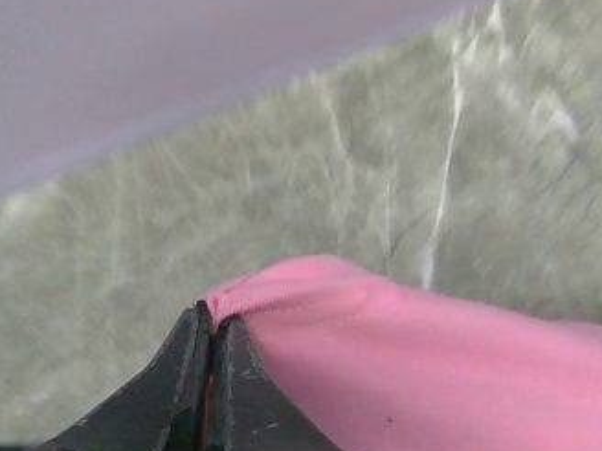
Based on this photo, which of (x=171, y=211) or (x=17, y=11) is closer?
(x=17, y=11)

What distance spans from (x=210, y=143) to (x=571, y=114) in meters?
0.180

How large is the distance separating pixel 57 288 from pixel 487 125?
0.223 meters

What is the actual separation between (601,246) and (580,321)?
0.040m

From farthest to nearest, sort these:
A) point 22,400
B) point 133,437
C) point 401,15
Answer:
point 401,15
point 22,400
point 133,437

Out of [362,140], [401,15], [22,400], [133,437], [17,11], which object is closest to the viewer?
[133,437]

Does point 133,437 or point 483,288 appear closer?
point 133,437

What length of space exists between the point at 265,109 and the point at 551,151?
14.2 centimetres

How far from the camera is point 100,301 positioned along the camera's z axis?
32.8cm

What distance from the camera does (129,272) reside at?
0.333m

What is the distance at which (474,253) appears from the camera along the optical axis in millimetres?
342

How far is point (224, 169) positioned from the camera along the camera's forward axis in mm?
352

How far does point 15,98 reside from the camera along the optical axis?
299 mm

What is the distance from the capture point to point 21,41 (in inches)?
10.61

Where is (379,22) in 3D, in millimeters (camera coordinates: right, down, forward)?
(40, -106, 382)

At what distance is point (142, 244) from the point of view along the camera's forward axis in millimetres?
338

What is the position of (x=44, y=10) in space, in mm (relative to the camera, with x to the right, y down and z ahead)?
(-95, -80, 261)

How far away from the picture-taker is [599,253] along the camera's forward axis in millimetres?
344

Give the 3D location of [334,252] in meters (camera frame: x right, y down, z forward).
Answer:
(0.015, 0.013, 0.340)

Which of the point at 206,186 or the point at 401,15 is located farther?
the point at 401,15

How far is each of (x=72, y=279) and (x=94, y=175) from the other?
0.176ft

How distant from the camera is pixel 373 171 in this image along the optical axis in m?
0.354

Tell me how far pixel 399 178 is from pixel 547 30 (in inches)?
4.59
